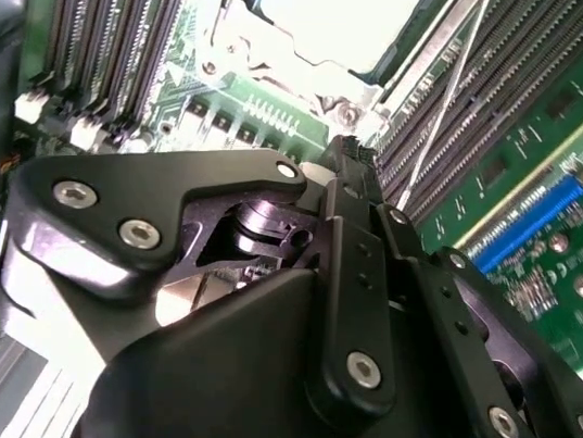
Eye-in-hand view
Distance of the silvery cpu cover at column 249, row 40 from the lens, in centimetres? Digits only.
14.5
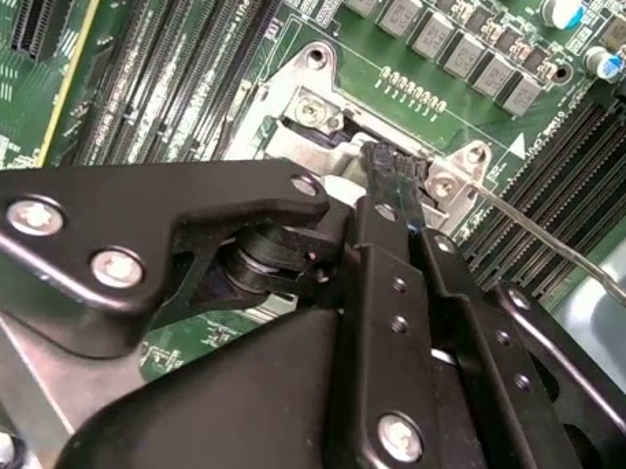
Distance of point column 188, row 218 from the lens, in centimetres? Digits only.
9.0
